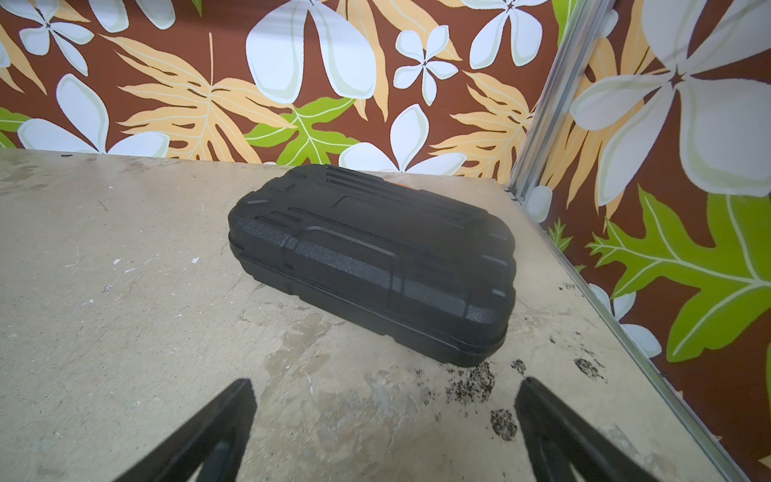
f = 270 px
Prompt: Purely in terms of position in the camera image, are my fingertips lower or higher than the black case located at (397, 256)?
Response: Lower

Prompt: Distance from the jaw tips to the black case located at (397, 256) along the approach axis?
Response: Approx. 11.4 centimetres

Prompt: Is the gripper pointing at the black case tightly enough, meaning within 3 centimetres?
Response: Yes

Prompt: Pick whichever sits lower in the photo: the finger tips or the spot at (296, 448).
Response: The spot at (296, 448)

